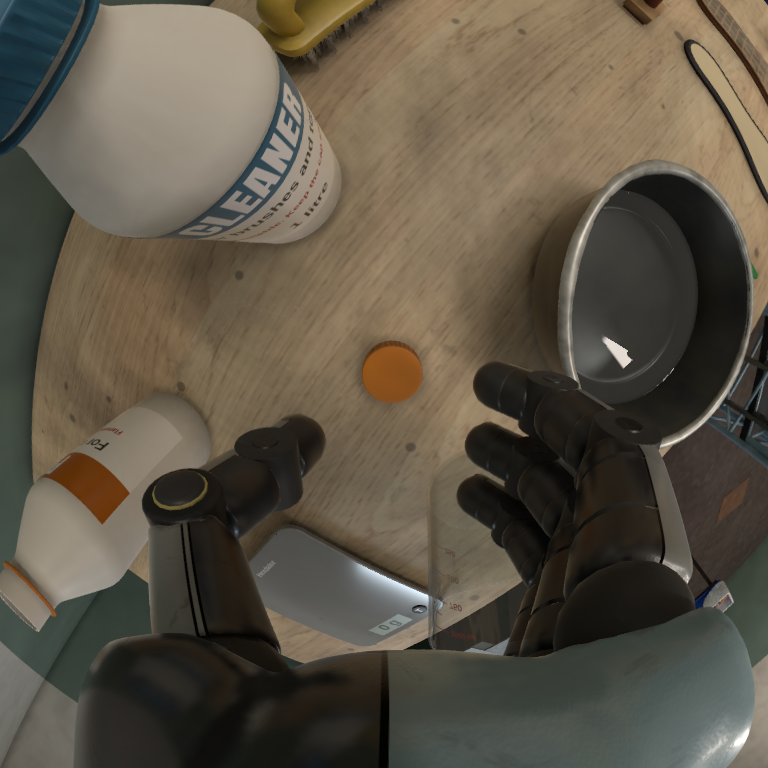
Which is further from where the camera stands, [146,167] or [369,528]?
[369,528]

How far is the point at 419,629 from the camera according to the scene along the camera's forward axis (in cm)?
39.3

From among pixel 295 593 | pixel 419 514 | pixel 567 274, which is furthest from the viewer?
pixel 295 593

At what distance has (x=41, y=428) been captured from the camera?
29.6 cm

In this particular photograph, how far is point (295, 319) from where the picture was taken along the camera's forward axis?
0.246 metres

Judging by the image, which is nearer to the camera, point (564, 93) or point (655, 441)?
point (655, 441)

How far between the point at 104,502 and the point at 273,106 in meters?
0.216

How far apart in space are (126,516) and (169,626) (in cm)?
16.3

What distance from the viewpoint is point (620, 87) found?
16.2 centimetres

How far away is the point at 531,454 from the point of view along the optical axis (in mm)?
126

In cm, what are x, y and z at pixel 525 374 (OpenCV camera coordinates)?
(5.6, -0.4, 12.6)

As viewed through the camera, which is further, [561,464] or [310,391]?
[310,391]

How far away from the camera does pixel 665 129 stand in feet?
0.560

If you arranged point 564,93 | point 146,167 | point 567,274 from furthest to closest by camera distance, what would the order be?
point 564,93 → point 567,274 → point 146,167

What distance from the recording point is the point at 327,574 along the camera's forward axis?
0.322 metres

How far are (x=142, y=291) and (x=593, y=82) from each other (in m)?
0.424

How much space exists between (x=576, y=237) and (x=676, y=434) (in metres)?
0.167

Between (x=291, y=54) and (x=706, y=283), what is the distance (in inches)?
14.26

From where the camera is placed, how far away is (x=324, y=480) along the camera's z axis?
298mm

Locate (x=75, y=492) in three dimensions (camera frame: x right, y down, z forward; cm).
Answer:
(-17.9, 6.3, 13.4)

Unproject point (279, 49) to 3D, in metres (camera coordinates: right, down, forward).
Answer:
(-0.070, -0.225, 0.144)

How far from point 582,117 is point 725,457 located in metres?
2.428

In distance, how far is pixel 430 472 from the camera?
0.292 metres
